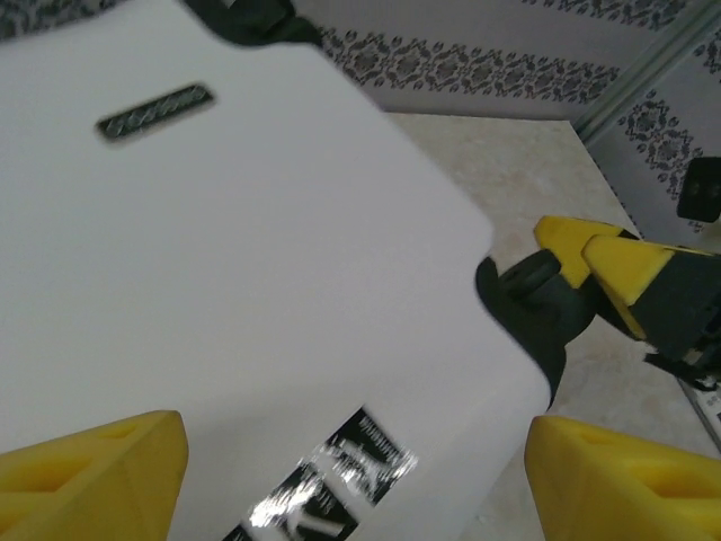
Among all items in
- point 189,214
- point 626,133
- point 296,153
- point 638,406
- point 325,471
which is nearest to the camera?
point 325,471

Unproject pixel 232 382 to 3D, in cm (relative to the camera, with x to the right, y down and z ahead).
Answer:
(-4.3, 3.8, 15.7)

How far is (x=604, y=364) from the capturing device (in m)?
0.515

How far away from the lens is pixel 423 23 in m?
0.502

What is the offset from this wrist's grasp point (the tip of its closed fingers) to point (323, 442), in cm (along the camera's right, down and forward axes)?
(-1.1, 2.5, 6.3)

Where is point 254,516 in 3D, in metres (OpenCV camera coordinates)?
(-0.031, 0.077, 0.139)

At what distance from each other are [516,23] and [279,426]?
0.575 meters

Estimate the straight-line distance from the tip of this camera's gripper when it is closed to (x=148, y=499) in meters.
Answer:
0.041

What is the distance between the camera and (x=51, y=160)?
0.568ft

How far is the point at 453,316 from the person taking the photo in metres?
0.201

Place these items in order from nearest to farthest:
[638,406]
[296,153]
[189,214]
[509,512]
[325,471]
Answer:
[325,471] < [189,214] < [296,153] < [509,512] < [638,406]

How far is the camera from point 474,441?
0.177m

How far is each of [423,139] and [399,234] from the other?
0.426 m

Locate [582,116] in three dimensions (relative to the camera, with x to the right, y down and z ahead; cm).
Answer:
(39.5, -27.0, 75.4)

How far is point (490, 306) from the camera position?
0.208 m

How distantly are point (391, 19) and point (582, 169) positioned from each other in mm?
402

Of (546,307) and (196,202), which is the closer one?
(196,202)

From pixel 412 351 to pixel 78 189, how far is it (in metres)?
0.148

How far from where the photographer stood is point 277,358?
0.166 m

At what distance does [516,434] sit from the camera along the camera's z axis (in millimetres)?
185

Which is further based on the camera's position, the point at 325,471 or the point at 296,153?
the point at 296,153

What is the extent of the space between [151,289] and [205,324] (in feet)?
0.078

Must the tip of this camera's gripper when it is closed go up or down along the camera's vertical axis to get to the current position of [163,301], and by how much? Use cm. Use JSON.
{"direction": "up", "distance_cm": 2.4}

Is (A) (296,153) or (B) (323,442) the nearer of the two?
(B) (323,442)

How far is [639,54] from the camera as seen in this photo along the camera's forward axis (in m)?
0.658

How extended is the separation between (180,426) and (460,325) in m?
0.138

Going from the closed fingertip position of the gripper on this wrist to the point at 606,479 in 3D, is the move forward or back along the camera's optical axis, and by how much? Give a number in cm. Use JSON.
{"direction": "back", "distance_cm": 2.8}
